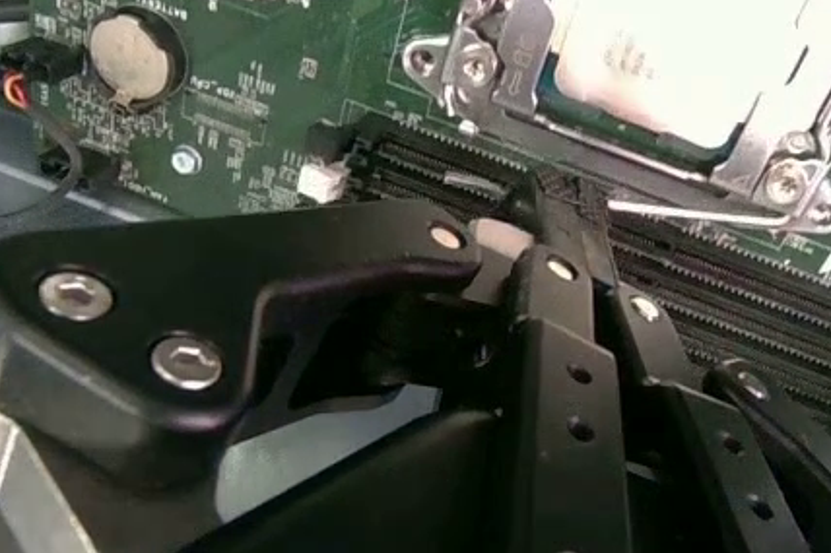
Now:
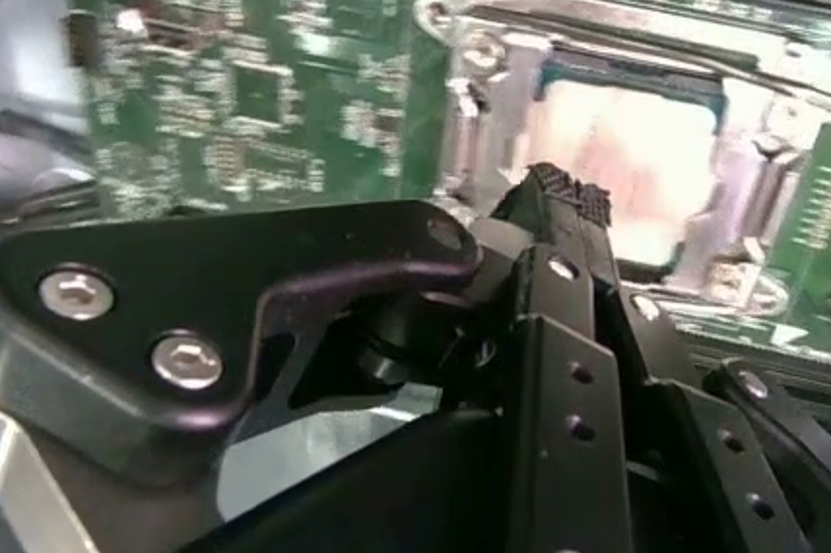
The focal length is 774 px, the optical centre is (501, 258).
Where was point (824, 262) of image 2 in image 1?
out of view
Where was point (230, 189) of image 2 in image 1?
out of view
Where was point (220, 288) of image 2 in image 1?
on the gripper
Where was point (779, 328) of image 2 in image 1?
out of view
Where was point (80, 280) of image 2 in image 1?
on the gripper
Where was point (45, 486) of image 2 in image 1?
on the gripper
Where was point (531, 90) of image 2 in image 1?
out of view
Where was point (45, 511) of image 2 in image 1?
on the gripper
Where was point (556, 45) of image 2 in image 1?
out of view
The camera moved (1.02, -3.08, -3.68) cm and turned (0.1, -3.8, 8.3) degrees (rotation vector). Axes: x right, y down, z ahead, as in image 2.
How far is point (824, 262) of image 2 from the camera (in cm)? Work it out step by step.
In image 1: out of view, so can't triangulate
Depth by eye ≈ 19.1 cm
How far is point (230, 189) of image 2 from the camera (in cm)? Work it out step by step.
In image 1: out of view, so can't triangulate
Depth by eye ≈ 21.4 cm
